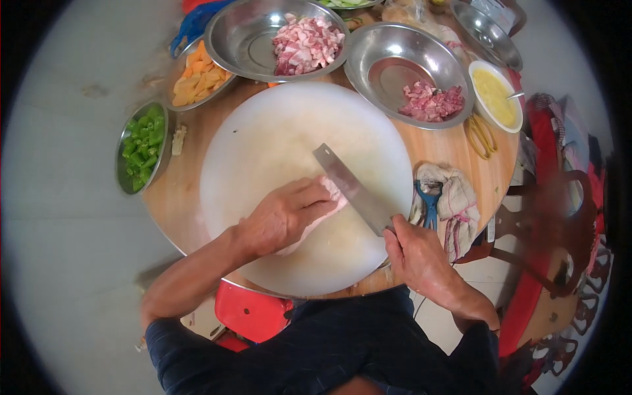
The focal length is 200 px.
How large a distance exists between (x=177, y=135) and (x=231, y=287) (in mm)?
577

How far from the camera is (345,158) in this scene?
35.7 centimetres

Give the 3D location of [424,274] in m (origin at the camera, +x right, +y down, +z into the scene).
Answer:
(0.150, 0.095, 0.222)

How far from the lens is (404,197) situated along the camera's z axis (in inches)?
13.22

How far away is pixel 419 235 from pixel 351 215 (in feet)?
0.447

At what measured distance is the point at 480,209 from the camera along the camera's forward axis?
335 millimetres

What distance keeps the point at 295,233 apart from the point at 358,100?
28.0cm

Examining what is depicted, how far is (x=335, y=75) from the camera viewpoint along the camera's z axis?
387 mm

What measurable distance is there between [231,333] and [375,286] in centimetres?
104.5

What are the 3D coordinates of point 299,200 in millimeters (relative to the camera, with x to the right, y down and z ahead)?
(-13, -2, 274)

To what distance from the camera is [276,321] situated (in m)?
0.687

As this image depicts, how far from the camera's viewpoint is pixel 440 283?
0.217 metres

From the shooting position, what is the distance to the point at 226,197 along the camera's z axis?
1.252ft

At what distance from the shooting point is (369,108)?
0.349m

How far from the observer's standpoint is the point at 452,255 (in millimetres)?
341

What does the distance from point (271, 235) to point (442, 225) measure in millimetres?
338

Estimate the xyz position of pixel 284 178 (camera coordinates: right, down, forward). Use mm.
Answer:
(-45, -43, 370)

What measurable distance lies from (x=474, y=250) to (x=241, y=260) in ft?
2.910
